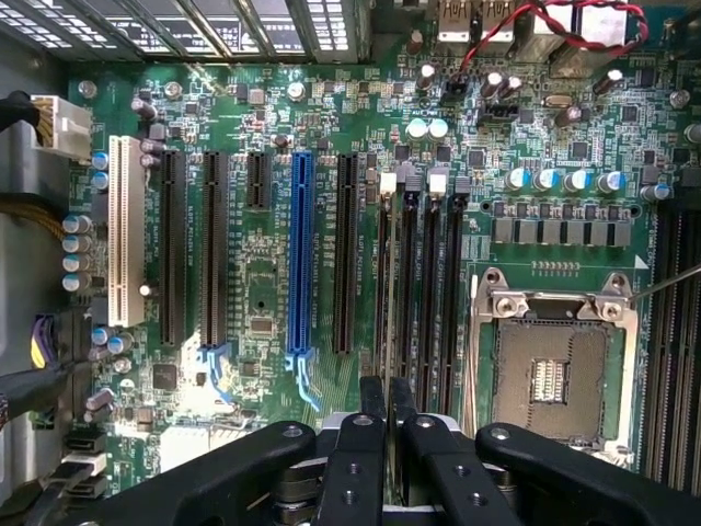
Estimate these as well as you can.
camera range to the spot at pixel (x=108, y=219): 200 millimetres
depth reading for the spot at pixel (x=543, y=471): 89 millimetres
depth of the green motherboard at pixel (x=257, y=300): 203 millimetres
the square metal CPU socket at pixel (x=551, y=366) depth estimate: 196 millimetres
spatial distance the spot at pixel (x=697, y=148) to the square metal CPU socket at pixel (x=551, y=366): 116 millimetres
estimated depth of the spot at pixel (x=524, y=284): 196 millimetres
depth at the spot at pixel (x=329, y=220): 199 millimetres
